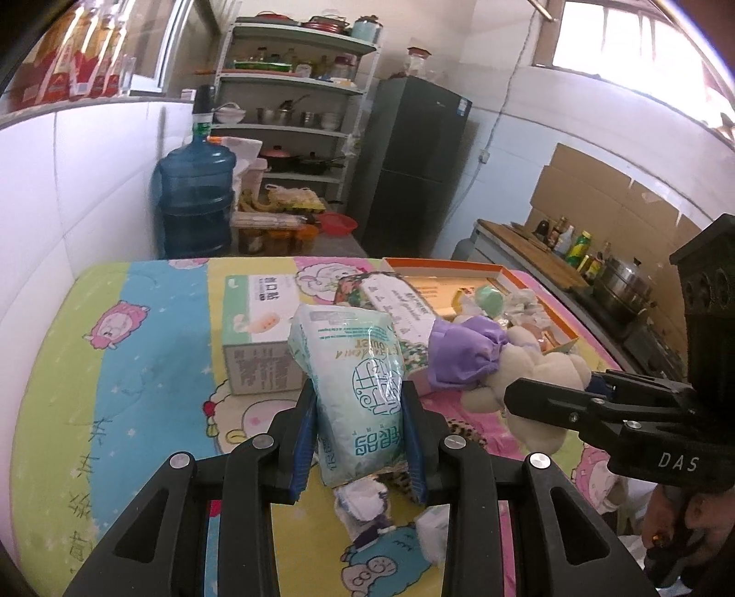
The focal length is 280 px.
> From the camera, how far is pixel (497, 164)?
About 1697 millimeters.
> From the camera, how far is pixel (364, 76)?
About 1631 millimeters.
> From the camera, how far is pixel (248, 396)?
About 227 millimeters.
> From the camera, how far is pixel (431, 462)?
About 73 millimeters.
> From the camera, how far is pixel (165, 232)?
About 770 millimeters.
